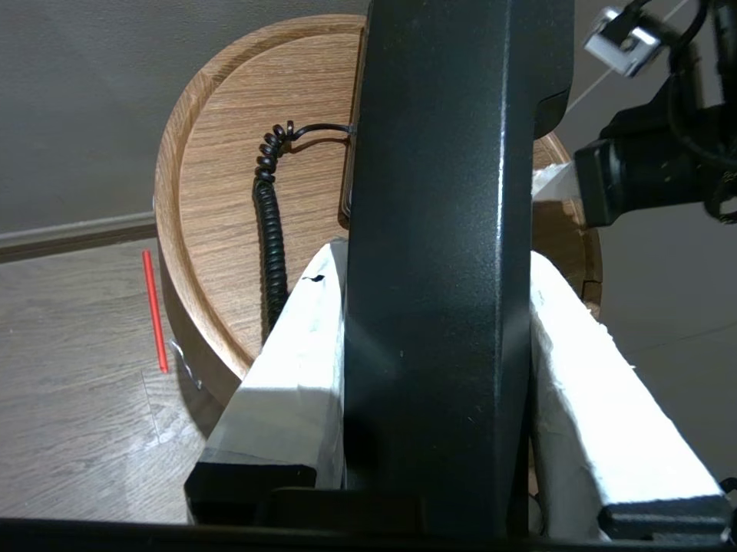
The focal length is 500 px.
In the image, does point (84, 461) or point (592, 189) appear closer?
point (592, 189)

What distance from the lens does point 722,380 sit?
0.86 meters

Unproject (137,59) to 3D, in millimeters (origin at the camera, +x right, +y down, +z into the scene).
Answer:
(-267, -251, 585)

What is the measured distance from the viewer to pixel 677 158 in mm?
308

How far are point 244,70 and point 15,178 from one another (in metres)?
0.47

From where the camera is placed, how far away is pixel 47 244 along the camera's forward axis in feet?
2.96

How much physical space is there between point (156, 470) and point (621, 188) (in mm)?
834

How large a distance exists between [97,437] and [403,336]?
0.92m

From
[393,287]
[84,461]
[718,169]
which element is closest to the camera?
[393,287]

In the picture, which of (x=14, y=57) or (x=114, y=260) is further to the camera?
(x=114, y=260)

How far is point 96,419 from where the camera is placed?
2.791 feet

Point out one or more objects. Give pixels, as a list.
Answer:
- red stick (154,310)

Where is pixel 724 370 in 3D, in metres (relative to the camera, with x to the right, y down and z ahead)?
(0.626, 0.167, 0.852)

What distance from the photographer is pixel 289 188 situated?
0.41m

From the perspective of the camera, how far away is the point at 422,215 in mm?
96

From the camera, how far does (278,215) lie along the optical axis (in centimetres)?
37.9

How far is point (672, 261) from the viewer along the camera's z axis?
88.8 cm

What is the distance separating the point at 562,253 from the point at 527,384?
42.4 cm
